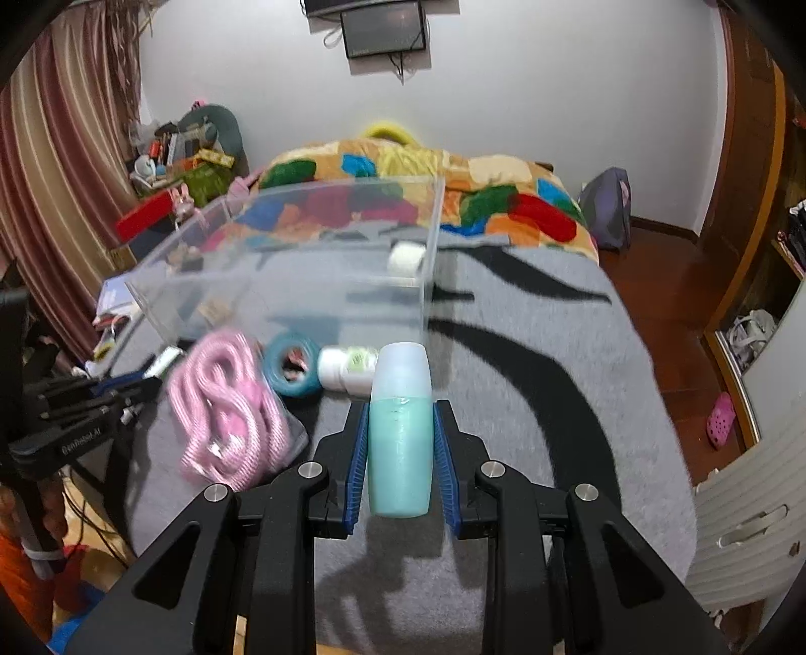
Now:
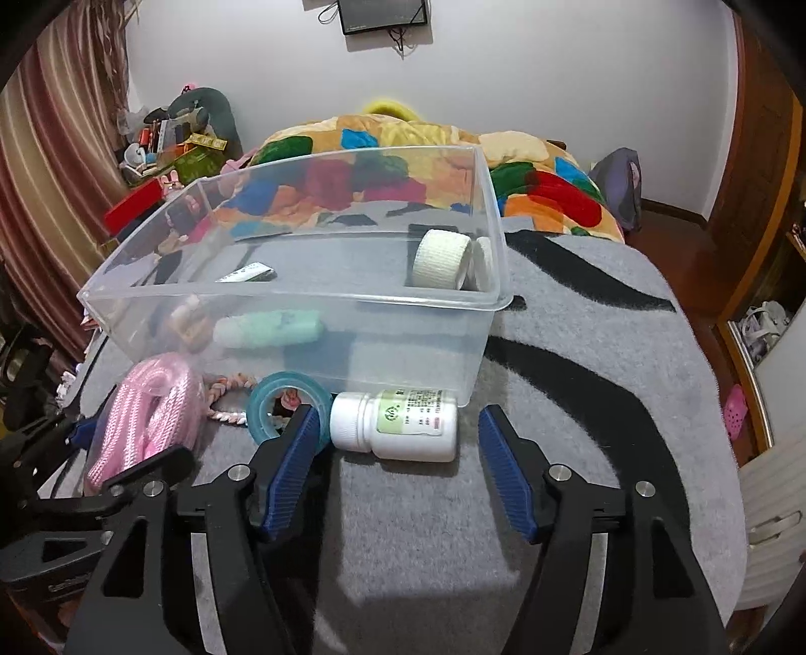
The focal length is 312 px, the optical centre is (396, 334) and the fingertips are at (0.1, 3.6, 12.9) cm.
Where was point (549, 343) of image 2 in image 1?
[489, 324]
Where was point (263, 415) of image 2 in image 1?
[275, 366]
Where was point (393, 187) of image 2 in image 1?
[387, 208]
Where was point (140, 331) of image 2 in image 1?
[172, 315]
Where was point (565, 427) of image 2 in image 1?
[496, 381]
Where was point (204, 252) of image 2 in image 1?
[223, 258]
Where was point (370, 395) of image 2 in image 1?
[344, 348]
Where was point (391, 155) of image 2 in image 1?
[386, 181]
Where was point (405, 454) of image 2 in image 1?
[365, 387]
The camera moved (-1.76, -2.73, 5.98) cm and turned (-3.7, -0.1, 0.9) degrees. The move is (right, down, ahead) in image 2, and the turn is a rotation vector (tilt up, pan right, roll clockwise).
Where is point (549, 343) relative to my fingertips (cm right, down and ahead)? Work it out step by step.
Match in image 1: (489, 324)
Lens distortion: too large to triangulate
Depth by eye: about 15.8 cm
Right of the camera: about 8.5 cm
Down from the camera: about 0.5 cm
From the fingertips = (right, down, depth) - fingertips = (8.5, 0.5, 15.8) - (0.1, 3.6, 12.9) = (8.4, -3.1, 2.9) cm
Between the fingers? no
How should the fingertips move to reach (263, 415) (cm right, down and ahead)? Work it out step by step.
Match in image 1: (275, 366)
Lens distortion: too large to triangulate
Depth by eye: about 12.6 cm
Right of the camera: about -5.9 cm
Down from the camera: about 3.6 cm
From the fingertips = (right, down, depth) - fingertips = (-5.9, 3.6, 12.6) - (0.1, 3.6, 12.9) = (-6.0, 0.0, -0.3) cm
Between the fingers? no
